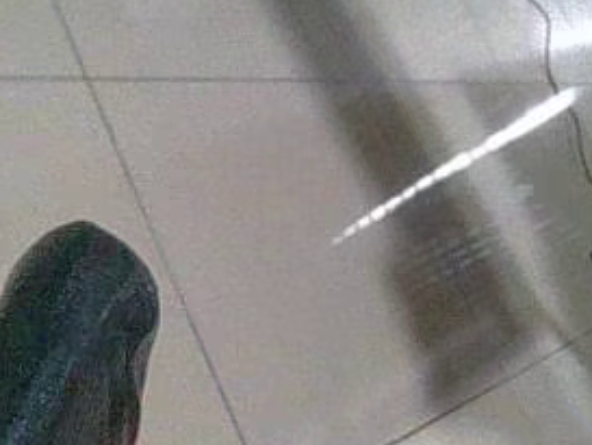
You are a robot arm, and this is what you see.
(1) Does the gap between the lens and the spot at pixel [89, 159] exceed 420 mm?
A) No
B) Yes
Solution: B) Yes
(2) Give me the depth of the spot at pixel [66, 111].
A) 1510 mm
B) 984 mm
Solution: B) 984 mm
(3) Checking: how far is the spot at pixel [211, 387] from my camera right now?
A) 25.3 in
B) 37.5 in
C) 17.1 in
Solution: B) 37.5 in
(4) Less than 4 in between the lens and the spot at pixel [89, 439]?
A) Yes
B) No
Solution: A) Yes
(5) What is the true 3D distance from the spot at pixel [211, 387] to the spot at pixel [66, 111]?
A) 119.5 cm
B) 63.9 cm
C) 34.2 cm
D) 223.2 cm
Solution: C) 34.2 cm
